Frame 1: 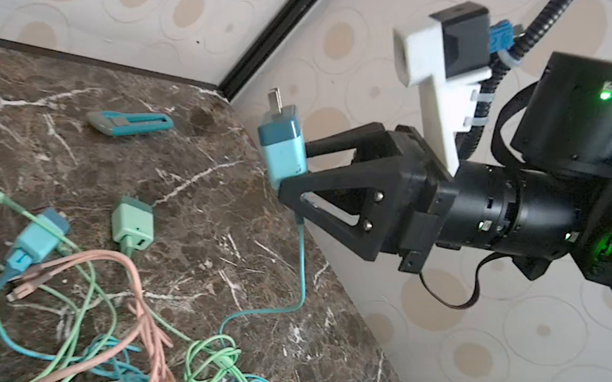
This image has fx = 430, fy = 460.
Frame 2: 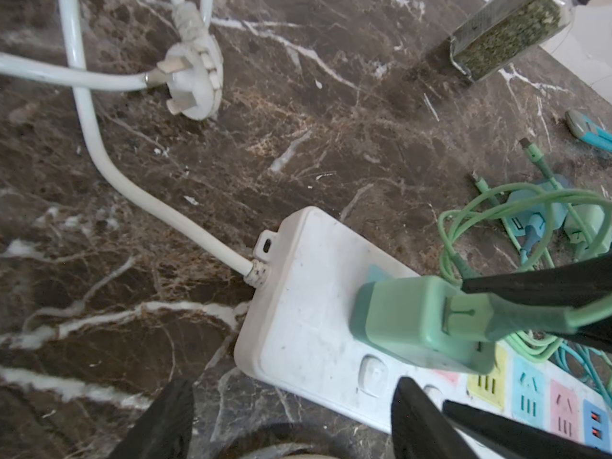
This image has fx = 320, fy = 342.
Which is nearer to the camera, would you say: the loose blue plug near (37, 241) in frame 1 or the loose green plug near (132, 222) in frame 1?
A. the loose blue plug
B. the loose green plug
A
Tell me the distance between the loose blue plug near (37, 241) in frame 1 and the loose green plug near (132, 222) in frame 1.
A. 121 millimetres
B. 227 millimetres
A
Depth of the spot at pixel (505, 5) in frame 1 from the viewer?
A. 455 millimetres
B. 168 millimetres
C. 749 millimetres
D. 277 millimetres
C
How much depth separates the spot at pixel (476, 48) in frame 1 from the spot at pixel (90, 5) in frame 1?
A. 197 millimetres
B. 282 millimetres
B
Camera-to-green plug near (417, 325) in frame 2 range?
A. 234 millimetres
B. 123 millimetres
B
